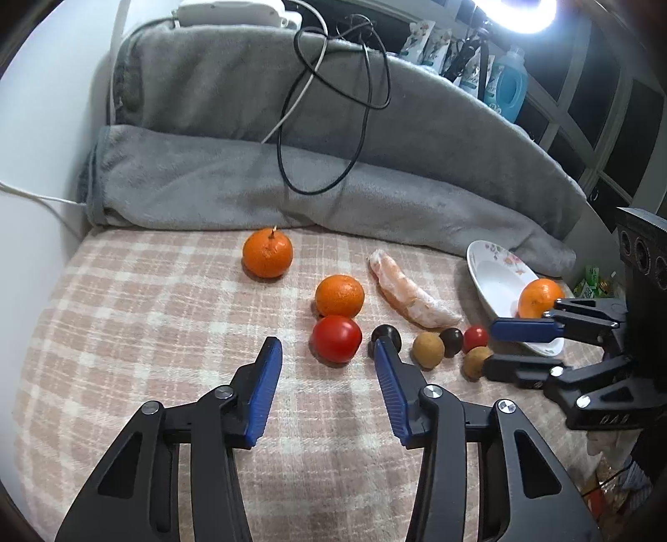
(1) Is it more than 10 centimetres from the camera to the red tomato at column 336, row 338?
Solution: yes
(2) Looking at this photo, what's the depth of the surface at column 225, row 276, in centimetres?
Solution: roughly 19.4 centimetres
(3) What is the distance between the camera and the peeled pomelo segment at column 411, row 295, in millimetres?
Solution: roughly 205 millimetres
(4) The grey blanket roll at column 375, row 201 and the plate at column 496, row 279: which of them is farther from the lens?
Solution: the plate
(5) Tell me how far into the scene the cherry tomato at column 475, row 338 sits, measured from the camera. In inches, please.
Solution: roughly 7.6 inches
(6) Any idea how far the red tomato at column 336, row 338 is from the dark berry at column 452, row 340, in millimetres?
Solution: roughly 102 millimetres
